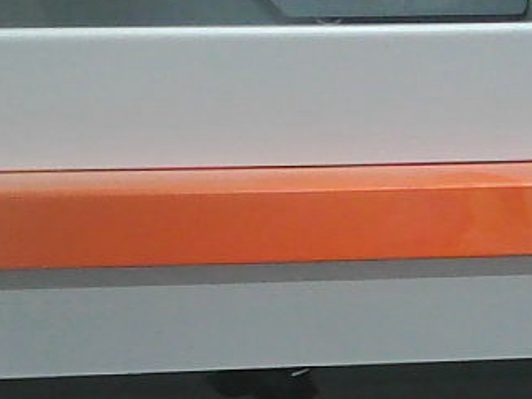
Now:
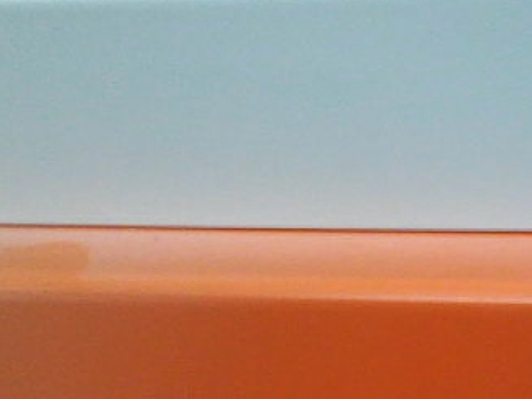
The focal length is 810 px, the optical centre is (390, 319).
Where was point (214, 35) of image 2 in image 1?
[59, 49]
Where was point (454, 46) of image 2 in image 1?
[192, 56]
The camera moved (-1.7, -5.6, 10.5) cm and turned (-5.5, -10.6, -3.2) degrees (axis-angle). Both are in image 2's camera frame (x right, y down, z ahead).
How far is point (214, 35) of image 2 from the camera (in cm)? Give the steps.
In image 1: (59, 49)
Lens distortion: small
With the camera's turn undone = (59, 49) rotated by (5.5, 10.6, 3.2) degrees = (232, -37)
Disparity in y = -37 − 35 = -72 px
Pixels from centre = -37 − 319 = -356 px
Depth = (focal length × move down − pixels from centre × move ahead) ÷ disparity = (810 × (-5.6) − (-356) × 10.5) ÷ (-72) = (-4536 − (-3738)) ÷ (-72) = -798 ÷ (-72) = 11.1 cm
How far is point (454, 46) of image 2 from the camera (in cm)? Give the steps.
In image 1: (192, 56)
Lens distortion: small
With the camera's turn undone = (192, 56) rotated by (5.5, 10.6, 3.2) degrees = (358, -32)
Disparity in x = 358 − 454 = -96 px
Pixels from centre = 358 − 390 = -32 px
Depth = (focal length × move right − pixels from centre × move ahead) ÷ disparity = (810 × (-1.7) − (-32) × 10.5) ÷ (-96) = (-1377 − (-336)) ÷ (-96) = -1041 ÷ (-96) = 10.8 cm
